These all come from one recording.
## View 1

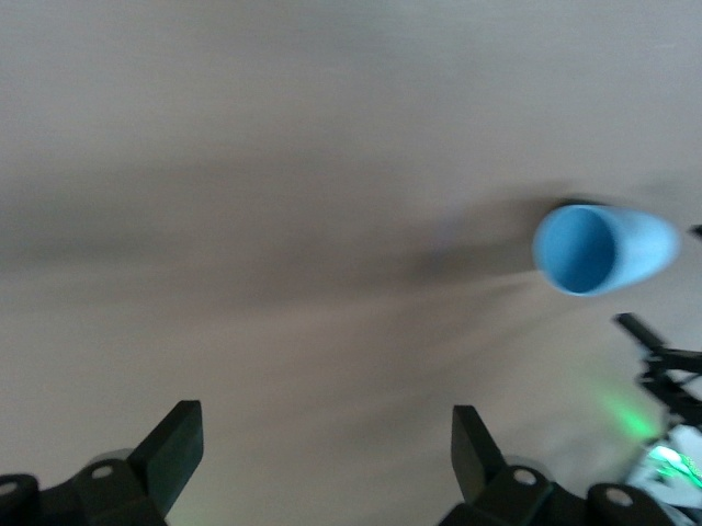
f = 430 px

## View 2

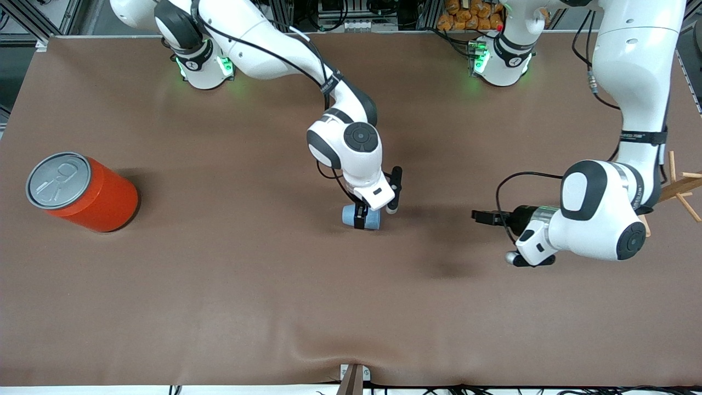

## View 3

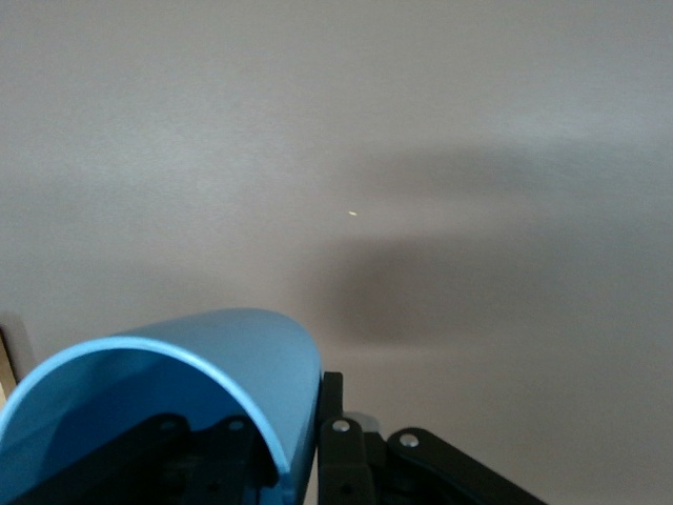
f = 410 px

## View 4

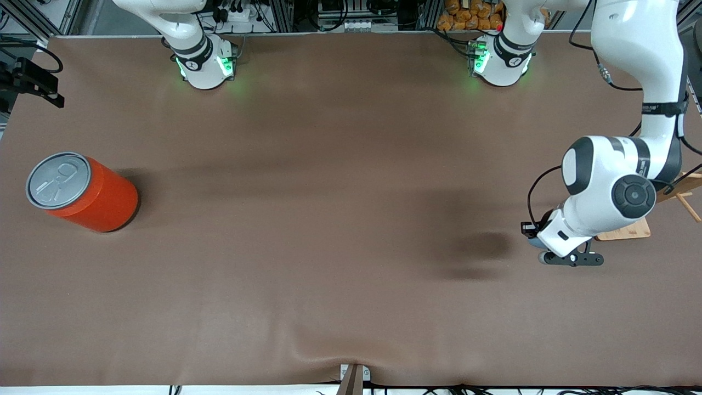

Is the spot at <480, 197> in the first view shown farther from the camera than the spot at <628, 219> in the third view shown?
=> yes
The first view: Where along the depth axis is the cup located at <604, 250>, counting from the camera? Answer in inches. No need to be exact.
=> 15
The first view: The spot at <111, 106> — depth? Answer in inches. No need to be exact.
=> 8
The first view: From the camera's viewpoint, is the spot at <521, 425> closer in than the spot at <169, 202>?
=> no
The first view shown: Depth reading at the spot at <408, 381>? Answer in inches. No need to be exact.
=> 17
